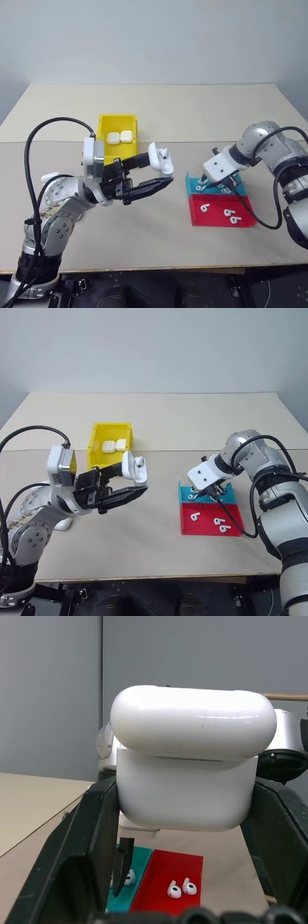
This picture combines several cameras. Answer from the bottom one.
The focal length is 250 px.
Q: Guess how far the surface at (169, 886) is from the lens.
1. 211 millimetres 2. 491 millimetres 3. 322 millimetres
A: 3.
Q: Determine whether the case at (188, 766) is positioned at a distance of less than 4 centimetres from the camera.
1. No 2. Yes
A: 1.
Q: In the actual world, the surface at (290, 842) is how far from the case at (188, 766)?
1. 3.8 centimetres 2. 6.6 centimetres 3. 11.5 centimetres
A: 1.
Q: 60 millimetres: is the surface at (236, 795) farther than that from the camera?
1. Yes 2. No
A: 1.
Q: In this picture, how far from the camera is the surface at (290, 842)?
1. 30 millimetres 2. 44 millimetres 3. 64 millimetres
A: 3.
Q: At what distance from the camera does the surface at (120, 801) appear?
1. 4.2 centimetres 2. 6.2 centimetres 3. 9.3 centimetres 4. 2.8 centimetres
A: 3.
